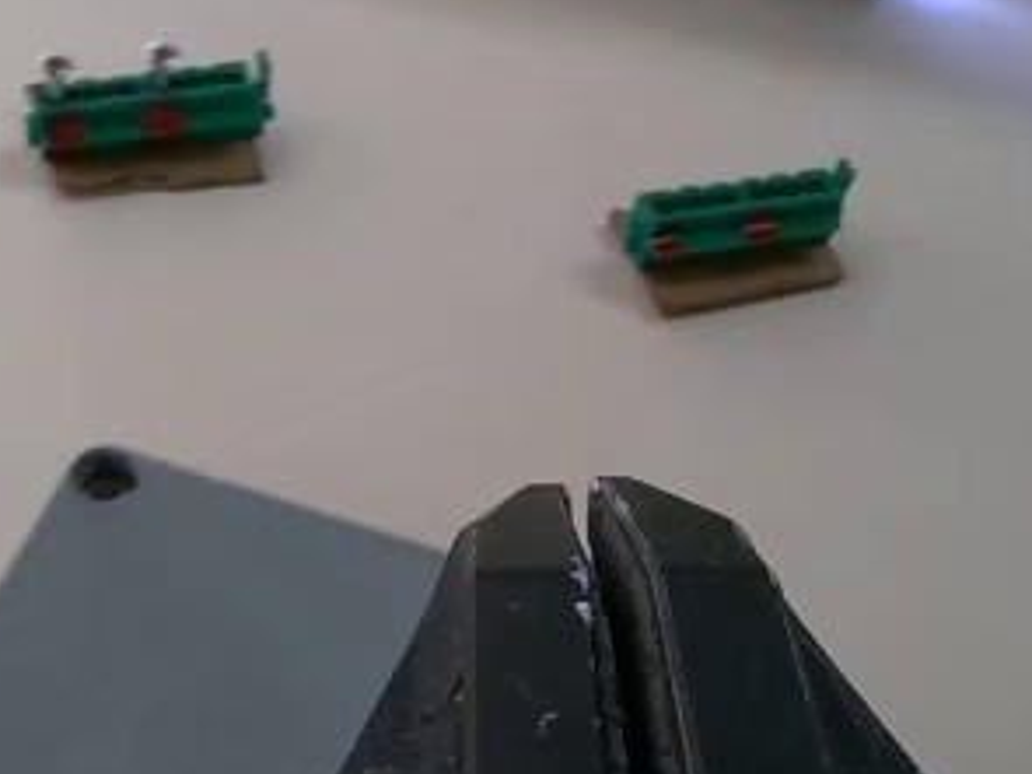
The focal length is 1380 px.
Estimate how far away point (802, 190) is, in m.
0.28
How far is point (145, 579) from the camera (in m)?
0.16
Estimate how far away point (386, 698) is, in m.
0.07
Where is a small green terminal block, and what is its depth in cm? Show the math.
Location: (771, 211)
Edges: (620, 237), (845, 202)
Apparent size = sqrt((845 - 620)^2 + (237 - 202)^2) = 228 px
Real size: about 4.7 cm
Distance from the camera = focal length * real size / apparent size = 1380 * 4.7 / 228 = 28.4 cm
